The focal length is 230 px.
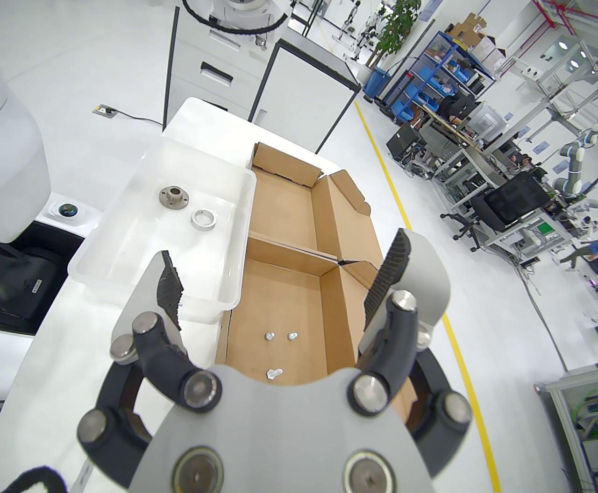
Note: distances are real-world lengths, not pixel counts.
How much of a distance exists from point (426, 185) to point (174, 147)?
4064 millimetres

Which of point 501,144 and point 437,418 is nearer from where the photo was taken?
point 437,418

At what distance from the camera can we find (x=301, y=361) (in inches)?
15.39

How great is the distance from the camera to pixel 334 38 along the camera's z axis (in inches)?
202.52

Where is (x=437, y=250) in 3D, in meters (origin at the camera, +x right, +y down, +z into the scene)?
(1.697, 0.140, 2.486)

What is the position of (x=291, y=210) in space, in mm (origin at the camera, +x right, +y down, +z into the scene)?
(6, -75, 611)

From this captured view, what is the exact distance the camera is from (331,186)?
673 millimetres

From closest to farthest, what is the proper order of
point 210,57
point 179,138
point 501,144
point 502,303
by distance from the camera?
point 179,138 → point 210,57 → point 502,303 → point 501,144

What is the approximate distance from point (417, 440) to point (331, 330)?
0.395 m

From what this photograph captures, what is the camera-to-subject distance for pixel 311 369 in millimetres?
392

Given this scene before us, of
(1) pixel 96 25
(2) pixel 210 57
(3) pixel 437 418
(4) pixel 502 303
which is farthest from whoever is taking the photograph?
(4) pixel 502 303

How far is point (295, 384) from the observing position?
36.6 cm

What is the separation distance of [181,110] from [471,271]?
323.3cm

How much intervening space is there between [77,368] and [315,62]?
1.104 metres

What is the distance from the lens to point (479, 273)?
2.634m

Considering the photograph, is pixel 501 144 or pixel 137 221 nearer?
pixel 137 221

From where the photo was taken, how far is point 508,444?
4.493ft

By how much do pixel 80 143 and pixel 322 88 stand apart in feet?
4.285

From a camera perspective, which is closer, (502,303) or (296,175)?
(296,175)

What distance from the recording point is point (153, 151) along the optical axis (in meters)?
0.408

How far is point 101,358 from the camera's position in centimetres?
27.8

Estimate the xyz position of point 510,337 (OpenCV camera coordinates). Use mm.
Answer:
(2297, 1028, 2133)

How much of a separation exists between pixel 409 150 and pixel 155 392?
4.145 metres
